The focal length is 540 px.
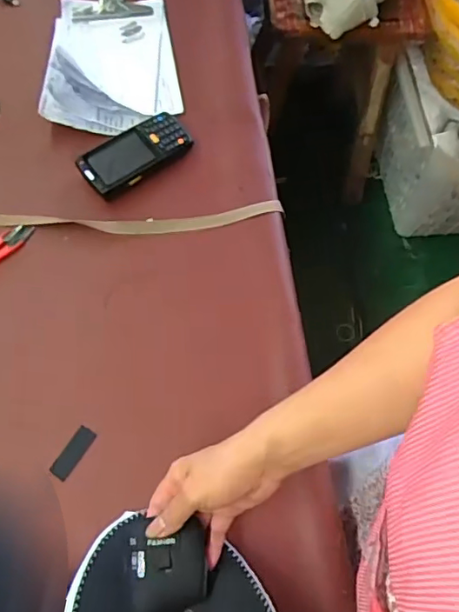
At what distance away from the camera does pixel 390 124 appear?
1389 mm

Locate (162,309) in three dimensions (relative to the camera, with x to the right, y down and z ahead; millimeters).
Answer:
(-87, 4, 710)

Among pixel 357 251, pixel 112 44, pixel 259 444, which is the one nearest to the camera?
pixel 259 444

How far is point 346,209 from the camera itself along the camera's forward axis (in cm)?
144.8

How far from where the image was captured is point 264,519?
538mm

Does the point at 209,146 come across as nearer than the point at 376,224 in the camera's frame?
Yes

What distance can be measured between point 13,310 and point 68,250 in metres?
0.148

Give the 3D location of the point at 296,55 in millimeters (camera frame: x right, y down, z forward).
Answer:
(184, -686, 1490)

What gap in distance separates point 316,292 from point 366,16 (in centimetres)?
63.0

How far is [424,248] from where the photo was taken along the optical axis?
1.472 m

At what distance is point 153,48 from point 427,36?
2.084ft

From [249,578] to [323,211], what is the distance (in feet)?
3.586

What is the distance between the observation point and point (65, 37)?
78.5cm

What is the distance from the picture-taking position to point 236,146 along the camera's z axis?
0.723 meters

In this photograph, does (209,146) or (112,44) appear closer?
(209,146)

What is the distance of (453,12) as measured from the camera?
1.034 meters

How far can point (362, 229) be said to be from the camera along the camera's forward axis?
4.779 feet

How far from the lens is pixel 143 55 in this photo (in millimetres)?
772

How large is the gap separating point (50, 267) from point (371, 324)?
958 mm

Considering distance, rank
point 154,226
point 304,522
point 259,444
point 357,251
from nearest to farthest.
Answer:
1. point 259,444
2. point 304,522
3. point 154,226
4. point 357,251

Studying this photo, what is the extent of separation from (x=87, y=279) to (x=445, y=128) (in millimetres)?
984

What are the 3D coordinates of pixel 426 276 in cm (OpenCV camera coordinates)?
(52.0, -8.0, 146.2)

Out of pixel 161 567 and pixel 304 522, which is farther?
pixel 304 522
